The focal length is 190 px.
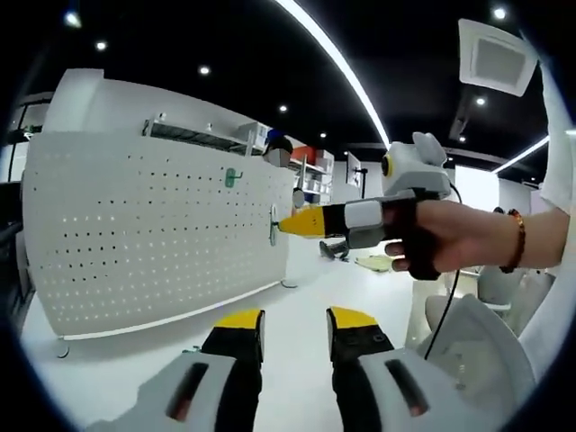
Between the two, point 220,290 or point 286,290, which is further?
point 286,290

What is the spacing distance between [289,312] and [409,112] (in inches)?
155.57

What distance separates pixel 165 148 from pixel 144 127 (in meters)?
2.511

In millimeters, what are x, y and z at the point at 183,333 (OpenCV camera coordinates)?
(-221, 229, 289)

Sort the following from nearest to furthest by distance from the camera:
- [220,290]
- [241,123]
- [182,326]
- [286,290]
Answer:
[182,326] → [220,290] → [286,290] → [241,123]

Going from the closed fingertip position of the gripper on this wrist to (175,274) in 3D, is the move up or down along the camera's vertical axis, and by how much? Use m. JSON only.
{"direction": "down", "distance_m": 0.062}

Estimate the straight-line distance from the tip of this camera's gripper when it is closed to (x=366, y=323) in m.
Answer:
0.060

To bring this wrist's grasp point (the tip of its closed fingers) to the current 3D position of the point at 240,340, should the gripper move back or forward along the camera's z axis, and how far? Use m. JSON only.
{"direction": "back", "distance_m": 0.051}

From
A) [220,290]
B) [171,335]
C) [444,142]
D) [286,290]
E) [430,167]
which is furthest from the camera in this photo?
[444,142]

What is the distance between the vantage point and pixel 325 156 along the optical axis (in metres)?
4.960

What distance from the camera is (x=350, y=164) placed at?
2.018 metres

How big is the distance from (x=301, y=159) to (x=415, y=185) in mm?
4694

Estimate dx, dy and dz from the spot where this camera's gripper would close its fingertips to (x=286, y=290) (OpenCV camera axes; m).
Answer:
(-0.014, 0.167, 0.441)

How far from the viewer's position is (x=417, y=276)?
16.7 centimetres

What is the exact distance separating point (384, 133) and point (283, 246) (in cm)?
384.8

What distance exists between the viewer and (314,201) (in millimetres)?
4689

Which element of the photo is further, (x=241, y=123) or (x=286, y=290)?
(x=241, y=123)

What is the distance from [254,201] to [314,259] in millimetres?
532

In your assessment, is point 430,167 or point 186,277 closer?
point 430,167

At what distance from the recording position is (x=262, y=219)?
1.689 ft

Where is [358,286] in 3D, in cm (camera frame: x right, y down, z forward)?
(23.5, 23.4, 61.5)

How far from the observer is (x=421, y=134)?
15.1 centimetres

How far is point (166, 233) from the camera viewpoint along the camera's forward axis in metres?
0.306

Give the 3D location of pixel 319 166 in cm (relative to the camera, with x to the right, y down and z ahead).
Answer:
(75.8, -147.4, 500.8)

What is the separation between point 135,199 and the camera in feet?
0.806

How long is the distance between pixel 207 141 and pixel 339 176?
13.052 ft

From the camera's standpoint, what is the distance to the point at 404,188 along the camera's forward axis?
0.156m
